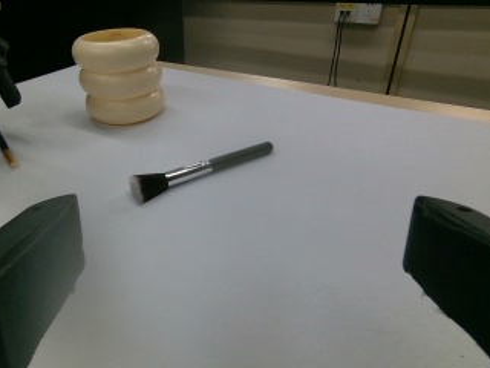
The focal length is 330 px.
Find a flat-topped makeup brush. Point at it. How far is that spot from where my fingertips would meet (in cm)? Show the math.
Where the fingertips would meet: pixel (238, 202), depth ~ 11.2 cm
Flat-topped makeup brush: pixel (149, 184), depth ~ 28.5 cm
Forward = object depth - fingertip depth = 28.5 - 11.2 = 17.3 cm
Right of the fingertips ~ -6.3 cm
Down from the fingertips ~ -0.5 cm
Straight-line distance = sqrt(forward**2 + right**2 + down**2) = sqrt(17.3**2 + (-6.3)**2 + (-0.5)**2) = 18.4 cm
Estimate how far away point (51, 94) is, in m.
0.529
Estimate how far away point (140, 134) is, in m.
0.395
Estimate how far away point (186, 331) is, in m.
0.186
